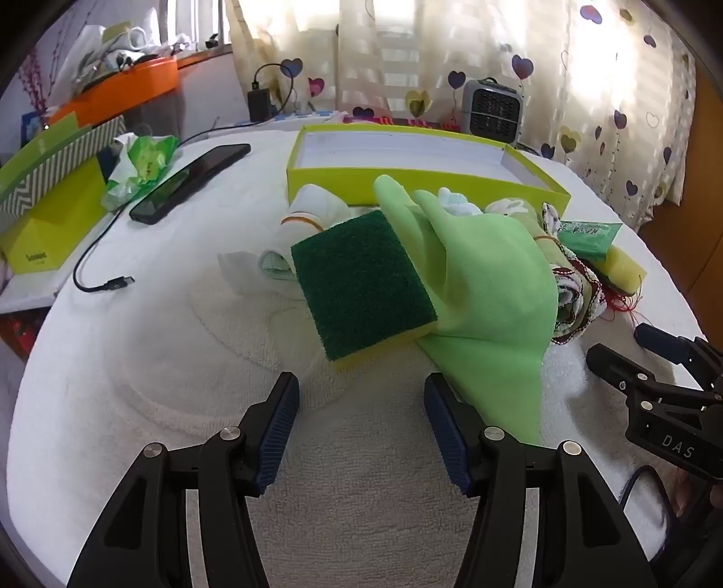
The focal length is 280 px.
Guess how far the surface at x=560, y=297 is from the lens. Around 115 mm
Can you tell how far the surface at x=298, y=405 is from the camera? Around 113 mm
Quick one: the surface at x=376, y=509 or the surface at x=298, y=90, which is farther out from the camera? The surface at x=298, y=90
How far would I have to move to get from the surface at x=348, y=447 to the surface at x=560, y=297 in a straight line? Around 124 mm
